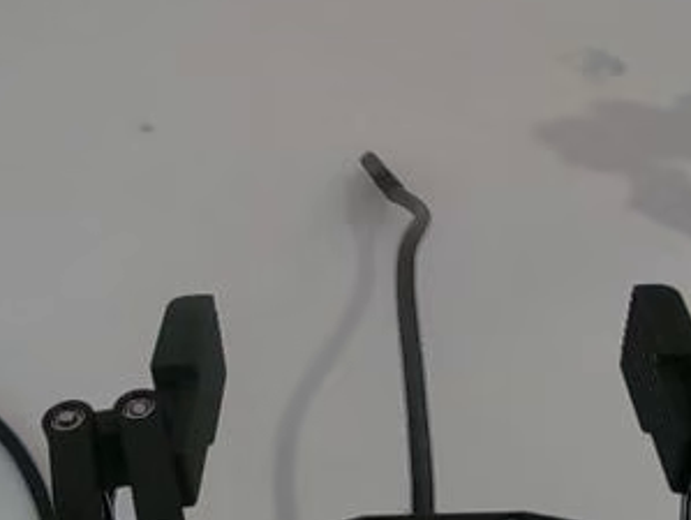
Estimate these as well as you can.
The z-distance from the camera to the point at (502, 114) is 0.368 m.
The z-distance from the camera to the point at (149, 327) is 0.314 m.
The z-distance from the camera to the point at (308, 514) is 0.253 m.
